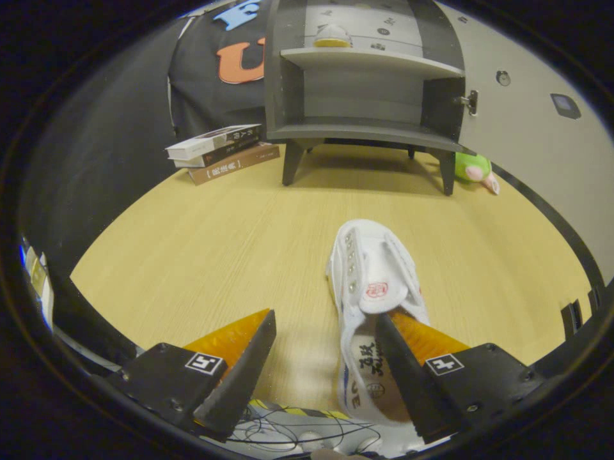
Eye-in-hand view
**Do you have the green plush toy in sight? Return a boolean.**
True

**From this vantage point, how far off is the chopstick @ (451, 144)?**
I'd need a view that shows the chopstick, and this one doesn't.

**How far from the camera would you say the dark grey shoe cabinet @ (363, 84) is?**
The depth of the dark grey shoe cabinet @ (363, 84) is 41.8 centimetres.

